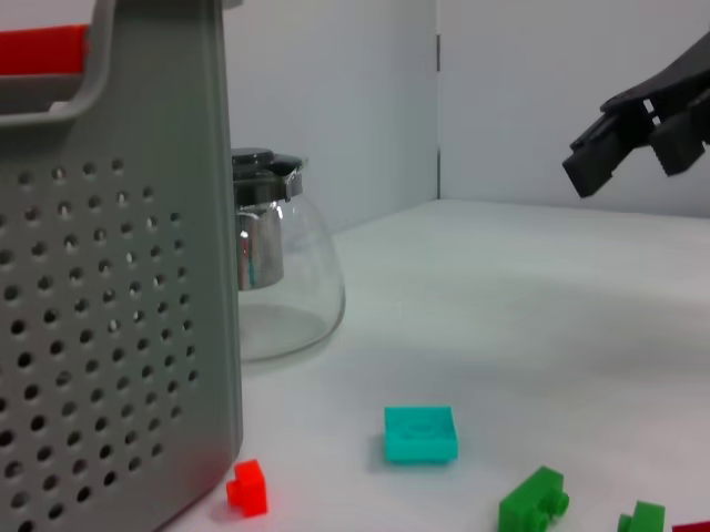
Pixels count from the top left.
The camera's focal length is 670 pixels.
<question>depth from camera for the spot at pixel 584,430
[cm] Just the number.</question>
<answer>32.1</answer>
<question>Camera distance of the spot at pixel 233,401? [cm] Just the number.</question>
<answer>28.2</answer>
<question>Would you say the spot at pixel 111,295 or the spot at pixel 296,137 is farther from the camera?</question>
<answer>spot at pixel 296,137</answer>
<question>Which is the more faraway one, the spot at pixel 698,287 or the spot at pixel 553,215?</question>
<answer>spot at pixel 553,215</answer>
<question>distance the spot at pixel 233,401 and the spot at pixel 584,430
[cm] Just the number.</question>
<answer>16.5</answer>
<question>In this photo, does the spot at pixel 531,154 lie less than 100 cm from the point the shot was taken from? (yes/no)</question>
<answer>yes</answer>
